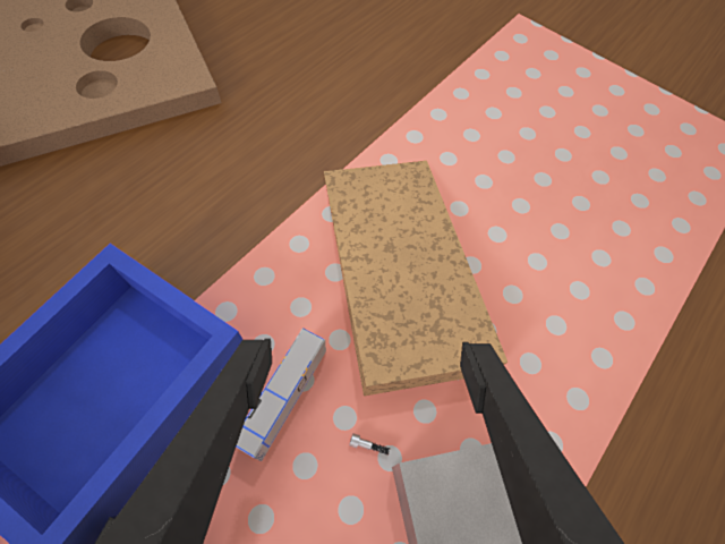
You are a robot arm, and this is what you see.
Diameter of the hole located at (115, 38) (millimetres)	48 mm
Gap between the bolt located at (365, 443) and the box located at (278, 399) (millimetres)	32 mm
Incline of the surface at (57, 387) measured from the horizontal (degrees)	0°
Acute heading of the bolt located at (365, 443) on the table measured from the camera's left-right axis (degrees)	17°
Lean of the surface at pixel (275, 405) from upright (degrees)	89°
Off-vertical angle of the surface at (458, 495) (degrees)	69°
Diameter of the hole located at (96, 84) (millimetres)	27 mm
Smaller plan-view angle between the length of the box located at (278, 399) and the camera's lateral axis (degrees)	62°
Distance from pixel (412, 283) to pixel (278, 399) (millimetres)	92 mm
